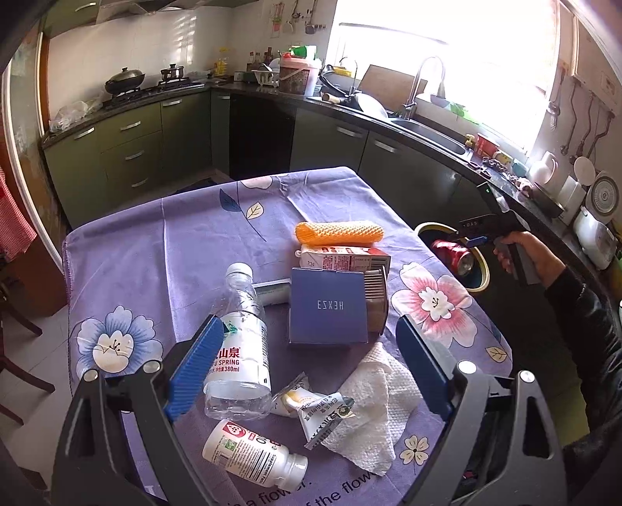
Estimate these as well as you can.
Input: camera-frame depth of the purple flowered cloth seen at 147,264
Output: 11.7 inches
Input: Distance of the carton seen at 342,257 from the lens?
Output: 11.4 inches
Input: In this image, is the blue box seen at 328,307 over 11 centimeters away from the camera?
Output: yes
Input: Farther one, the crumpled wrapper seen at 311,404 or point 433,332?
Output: point 433,332
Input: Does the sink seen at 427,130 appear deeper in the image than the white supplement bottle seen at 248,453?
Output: yes
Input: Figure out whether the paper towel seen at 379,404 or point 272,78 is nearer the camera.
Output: the paper towel seen at 379,404
